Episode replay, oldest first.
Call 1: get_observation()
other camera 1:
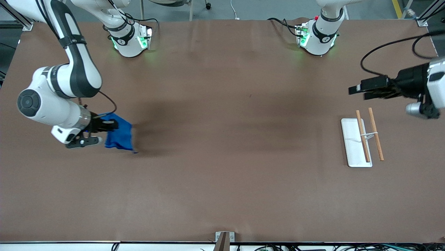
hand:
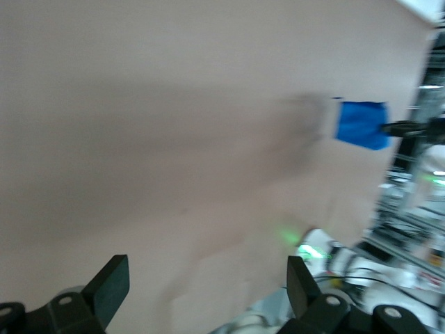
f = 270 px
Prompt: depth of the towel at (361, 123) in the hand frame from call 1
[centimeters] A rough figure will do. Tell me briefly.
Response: The depth is 77 centimetres.

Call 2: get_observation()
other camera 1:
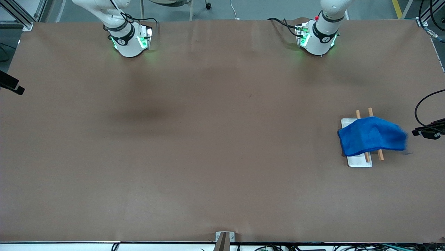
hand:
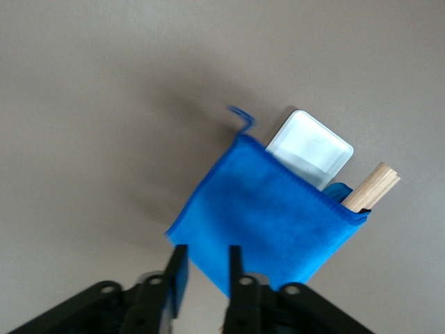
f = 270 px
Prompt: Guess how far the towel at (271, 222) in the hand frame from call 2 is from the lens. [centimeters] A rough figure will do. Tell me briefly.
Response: Close to 26 centimetres.

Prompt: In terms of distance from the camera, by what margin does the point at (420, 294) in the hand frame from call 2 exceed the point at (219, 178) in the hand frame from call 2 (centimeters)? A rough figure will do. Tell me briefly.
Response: My estimate is 27 centimetres.

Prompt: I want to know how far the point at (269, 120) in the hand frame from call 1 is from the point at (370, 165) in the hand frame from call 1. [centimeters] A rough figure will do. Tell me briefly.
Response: My estimate is 84 centimetres.

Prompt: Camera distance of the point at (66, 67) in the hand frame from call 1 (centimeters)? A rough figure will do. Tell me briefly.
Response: Close to 44 centimetres.

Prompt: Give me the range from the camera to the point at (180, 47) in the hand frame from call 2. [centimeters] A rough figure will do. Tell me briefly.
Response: Roughly 28 centimetres.

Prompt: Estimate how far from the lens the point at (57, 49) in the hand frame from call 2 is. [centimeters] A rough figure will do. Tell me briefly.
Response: Around 26 centimetres.

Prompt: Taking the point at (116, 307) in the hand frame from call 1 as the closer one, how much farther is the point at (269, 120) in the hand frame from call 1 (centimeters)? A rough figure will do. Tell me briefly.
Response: By about 64 centimetres.

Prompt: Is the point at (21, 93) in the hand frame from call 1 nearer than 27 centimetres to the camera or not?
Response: No.

